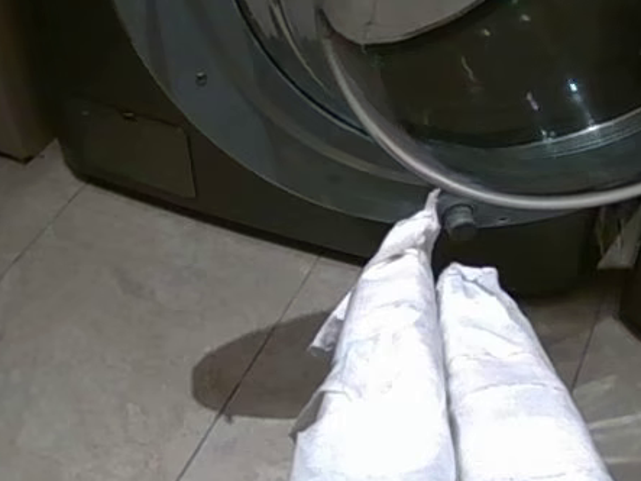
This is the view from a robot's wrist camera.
Find the depth of point column 23, row 435.
a) 562 mm b) 995 mm
b
Depth to point column 219, row 394, please.
a) 1028 mm b) 1588 mm c) 666 mm d) 431 mm
a
What is the depth value of point column 235, row 425?
a) 1000 mm b) 507 mm
a
What is the depth value of point column 210, row 164?
a) 1959 mm b) 3371 mm c) 1138 mm d) 5801 mm
c
how far apart point column 23, row 435 and point column 12, row 173
a) 434 mm b) 248 mm c) 760 mm d) 1331 mm
a
Determine the distance from point column 38, row 271 to point column 219, row 394.
a) 436 mm b) 301 mm c) 633 mm
b
Looking at this photo, what's the depth of point column 12, row 173?
a) 1297 mm b) 825 mm c) 3206 mm d) 2039 mm
a
